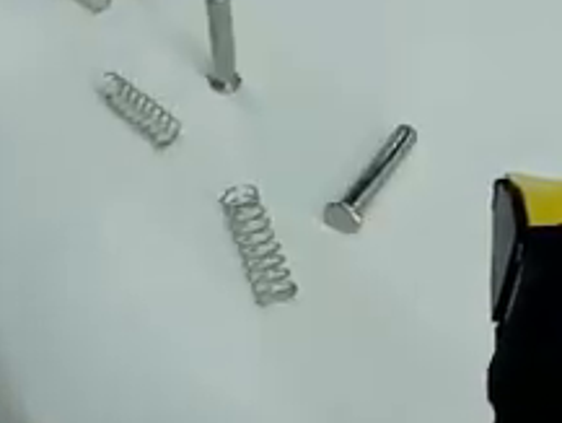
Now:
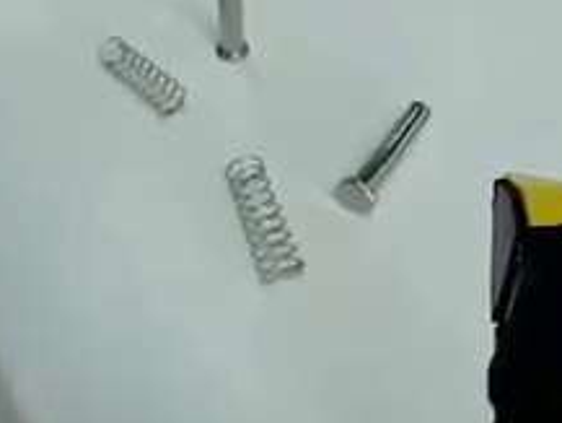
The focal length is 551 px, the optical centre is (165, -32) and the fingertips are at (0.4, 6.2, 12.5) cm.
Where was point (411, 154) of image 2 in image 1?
[398, 176]
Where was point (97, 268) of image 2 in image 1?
[96, 293]
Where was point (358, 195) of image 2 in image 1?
[345, 217]
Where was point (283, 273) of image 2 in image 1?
[277, 296]
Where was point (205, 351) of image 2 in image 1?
[202, 370]
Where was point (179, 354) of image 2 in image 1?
[177, 372]
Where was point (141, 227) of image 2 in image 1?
[138, 254]
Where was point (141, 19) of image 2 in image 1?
[135, 53]
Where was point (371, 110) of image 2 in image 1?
[359, 133]
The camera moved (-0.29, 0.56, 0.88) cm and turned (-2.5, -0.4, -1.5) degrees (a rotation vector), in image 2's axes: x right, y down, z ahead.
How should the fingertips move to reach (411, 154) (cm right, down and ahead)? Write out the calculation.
Same point in image 1: (398, 176)
Lens distortion: too large to triangulate
Depth by eye ≈ 20.7 cm
Right of the camera ≈ 10.4 cm
Down from the camera ≈ 7.9 cm
From the fingertips = (right, down, depth) − fingertips = (10.4, 7.9, 20.7) − (0.4, 6.2, 12.5) = (10.0, 1.7, 8.2) cm
If I closed now, would that point be between the fingertips? no
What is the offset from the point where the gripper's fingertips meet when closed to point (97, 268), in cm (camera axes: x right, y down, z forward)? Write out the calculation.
Same point in image 1: (96, 293)
Lens distortion: too large to triangulate
Depth by eye ≈ 17.9 cm
Right of the camera ≈ -2.5 cm
Down from the camera ≈ 11.0 cm
From the fingertips = (right, down, depth) − fingertips = (-2.5, 11.0, 17.9) − (0.4, 6.2, 12.5) = (-2.9, 4.8, 5.4) cm
If I closed now, would that point be between the fingertips? no
